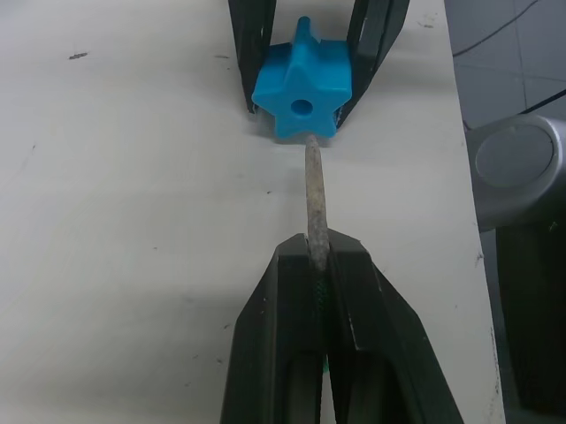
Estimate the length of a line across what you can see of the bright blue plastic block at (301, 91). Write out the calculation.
Physical size ≈ 3.8 cm
Edges: (282, 137), (324, 40)
Apparent size = √((324 − 282)² + (137 − 40)²) = 106 px
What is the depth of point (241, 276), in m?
0.115
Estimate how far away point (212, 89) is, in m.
0.145
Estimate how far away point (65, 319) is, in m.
0.108
